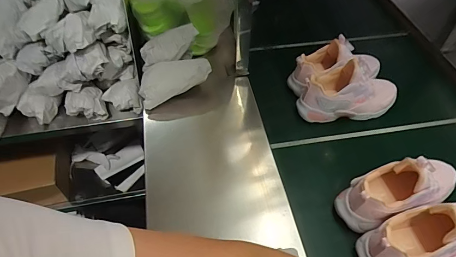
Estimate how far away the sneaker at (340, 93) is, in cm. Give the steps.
Opposite edges: (296, 101), (397, 95)
Real size across the line of sight ≈ 21.5 cm
Apparent size = √((397 - 296)² + (101 - 95)²) = 101 px
Focal length ≈ 330 px
Depth = focal length · real size / apparent size = 330 · 21.5 / 101 = 70.2 cm
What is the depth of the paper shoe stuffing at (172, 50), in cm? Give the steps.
Opposite edges: (140, 48), (198, 33)
Real size across the line of sight ≈ 13.3 cm
Apparent size = √((198 - 140)² + (48 - 33)²) = 60 px
Depth = focal length · real size / apparent size = 330 · 13.3 / 60 = 73.2 cm
